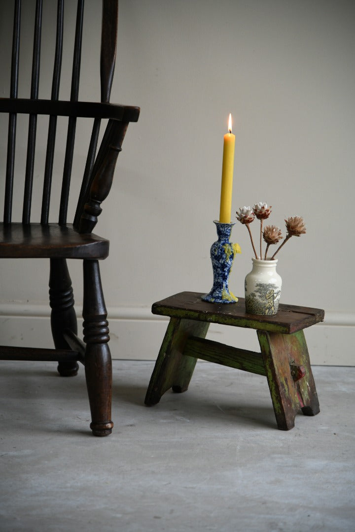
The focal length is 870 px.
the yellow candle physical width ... 0.02 meters.
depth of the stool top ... 1.86 meters.
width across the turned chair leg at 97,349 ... 0.05 meters.
